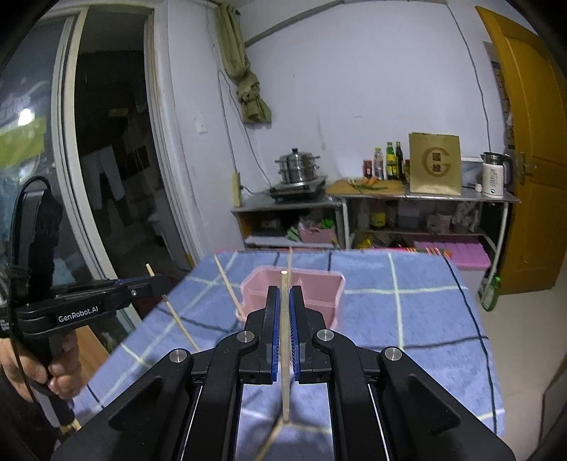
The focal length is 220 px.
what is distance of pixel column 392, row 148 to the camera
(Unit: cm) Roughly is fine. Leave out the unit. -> 125
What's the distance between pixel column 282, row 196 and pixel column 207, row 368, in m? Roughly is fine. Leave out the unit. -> 1.31
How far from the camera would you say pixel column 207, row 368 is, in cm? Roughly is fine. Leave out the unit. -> 6
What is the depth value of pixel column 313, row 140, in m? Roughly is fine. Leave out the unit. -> 1.52
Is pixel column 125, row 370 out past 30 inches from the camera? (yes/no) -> No
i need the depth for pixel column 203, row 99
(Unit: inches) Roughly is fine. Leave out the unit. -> 45
